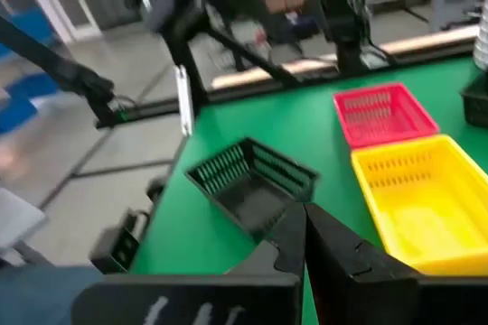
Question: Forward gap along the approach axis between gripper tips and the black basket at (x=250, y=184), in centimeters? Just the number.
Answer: 29.1

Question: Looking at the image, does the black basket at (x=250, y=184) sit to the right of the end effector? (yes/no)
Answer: no

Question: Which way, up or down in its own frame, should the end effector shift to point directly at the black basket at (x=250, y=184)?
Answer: down

